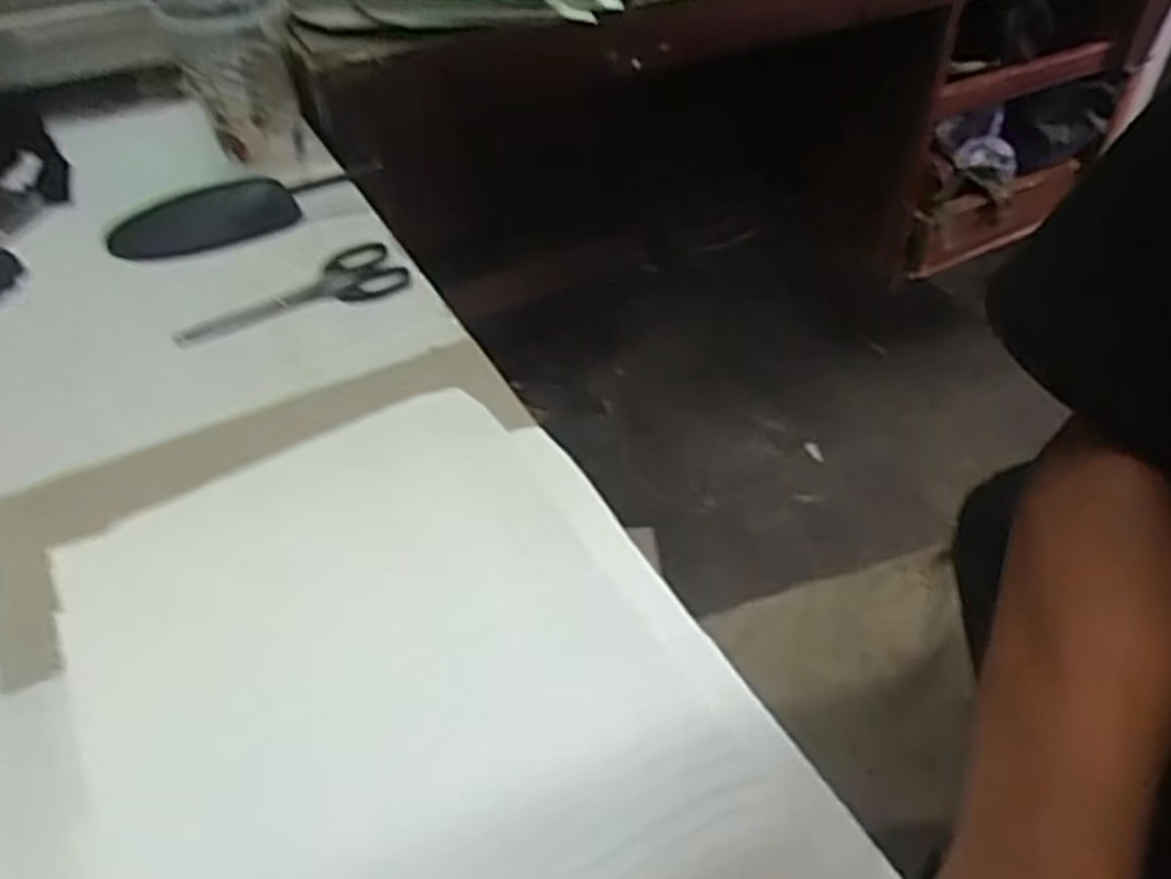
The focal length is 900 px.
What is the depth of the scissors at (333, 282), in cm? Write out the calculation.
Edge pixels: (172, 336), (404, 265)
True size across the line of sight ≈ 16.5 cm
Size in pixels = √((404 - 172)² + (336 - 265)²) = 243 px
Depth = focal length · true size / size in pixels = 900 · 16.5 / 243 = 61.1 cm
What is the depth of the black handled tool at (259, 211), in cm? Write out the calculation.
Edge pixels: (105, 240), (380, 170)
True size across the line of sight ≈ 21.1 cm
Size in pixels = √((380 - 105)² + (240 - 170)²) = 284 px
Depth = focal length · true size / size in pixels = 900 · 21.1 / 284 = 66.9 cm
